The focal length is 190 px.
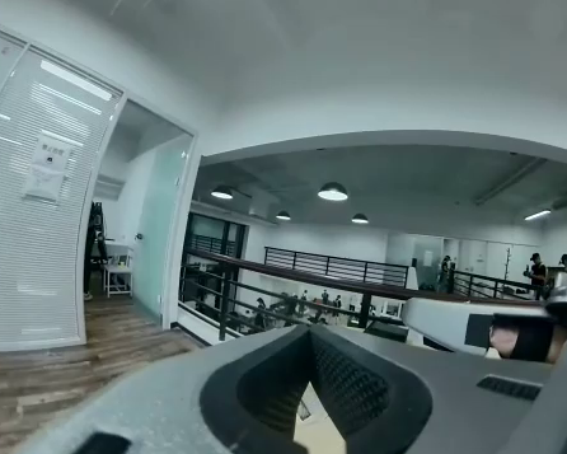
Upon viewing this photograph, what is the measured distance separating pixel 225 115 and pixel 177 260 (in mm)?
1884

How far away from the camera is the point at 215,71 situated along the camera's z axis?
211.5 centimetres

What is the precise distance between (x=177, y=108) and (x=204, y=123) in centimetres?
38.6

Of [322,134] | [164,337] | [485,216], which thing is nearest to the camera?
[322,134]

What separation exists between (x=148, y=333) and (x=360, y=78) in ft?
11.035

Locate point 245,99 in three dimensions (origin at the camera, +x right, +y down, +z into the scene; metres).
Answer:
(-0.492, -1.569, 2.140)

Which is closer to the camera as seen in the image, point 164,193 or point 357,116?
point 357,116

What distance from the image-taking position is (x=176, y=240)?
206.8cm

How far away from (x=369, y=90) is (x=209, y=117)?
1.902 m

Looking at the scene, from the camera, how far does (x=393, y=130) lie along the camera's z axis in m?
1.203

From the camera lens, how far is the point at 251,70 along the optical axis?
220.8cm

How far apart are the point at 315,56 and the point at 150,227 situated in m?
2.824

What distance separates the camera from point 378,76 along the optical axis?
131.6 centimetres

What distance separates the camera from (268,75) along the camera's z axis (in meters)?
2.017

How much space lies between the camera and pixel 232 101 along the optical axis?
228.6 cm

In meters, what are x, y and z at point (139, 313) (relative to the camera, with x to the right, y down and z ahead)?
(-1.954, 1.130, 2.163)

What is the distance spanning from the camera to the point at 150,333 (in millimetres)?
1781

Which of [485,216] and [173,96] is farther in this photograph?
[485,216]

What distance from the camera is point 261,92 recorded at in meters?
2.026

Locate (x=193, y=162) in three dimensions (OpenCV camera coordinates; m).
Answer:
(-1.076, -0.769, 2.164)

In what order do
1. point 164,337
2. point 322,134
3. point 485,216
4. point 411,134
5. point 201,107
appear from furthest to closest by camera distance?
1. point 485,216
2. point 201,107
3. point 164,337
4. point 322,134
5. point 411,134

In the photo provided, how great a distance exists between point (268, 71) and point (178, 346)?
327.9cm

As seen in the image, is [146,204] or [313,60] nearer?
[313,60]
